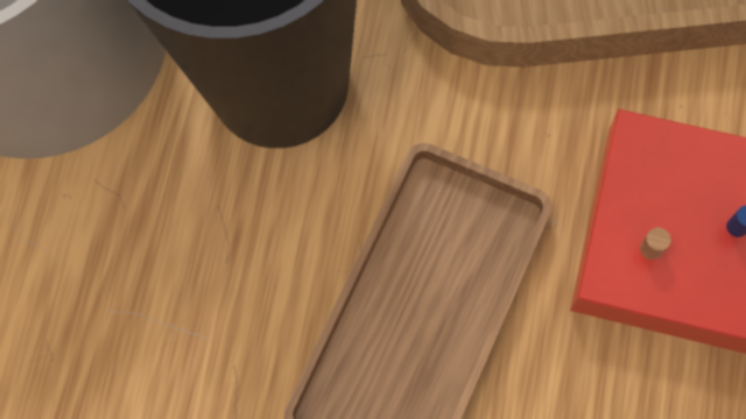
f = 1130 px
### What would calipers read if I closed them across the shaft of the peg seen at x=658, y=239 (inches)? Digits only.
0.3

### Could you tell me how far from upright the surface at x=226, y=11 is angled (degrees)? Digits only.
6

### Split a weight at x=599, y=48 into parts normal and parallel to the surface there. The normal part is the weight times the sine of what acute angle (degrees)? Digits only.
0

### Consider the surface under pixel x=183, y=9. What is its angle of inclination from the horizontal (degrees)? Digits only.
84

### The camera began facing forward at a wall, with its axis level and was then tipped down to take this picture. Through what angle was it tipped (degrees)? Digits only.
73

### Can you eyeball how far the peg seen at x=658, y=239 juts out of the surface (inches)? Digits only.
0.4

